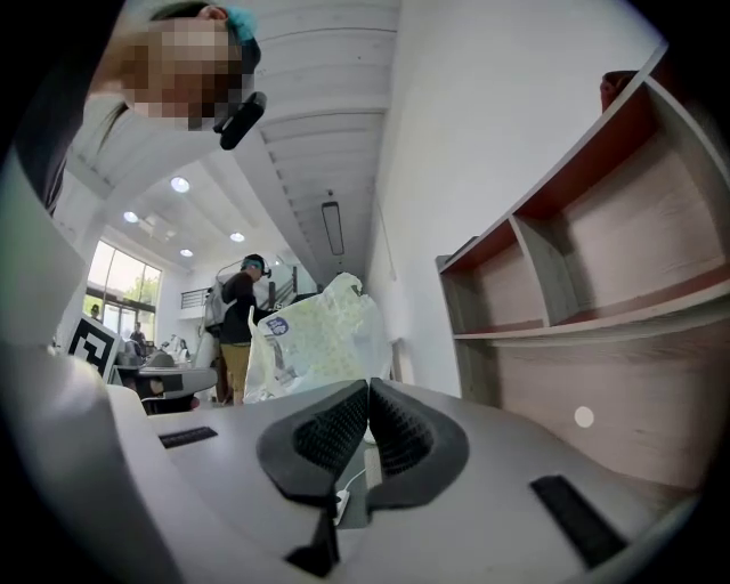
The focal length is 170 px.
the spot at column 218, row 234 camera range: 2.41 meters
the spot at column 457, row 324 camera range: 0.53 meters
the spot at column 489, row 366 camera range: 0.54 meters
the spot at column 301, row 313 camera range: 0.13 meters
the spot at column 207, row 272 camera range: 3.02 meters
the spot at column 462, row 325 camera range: 0.53 meters
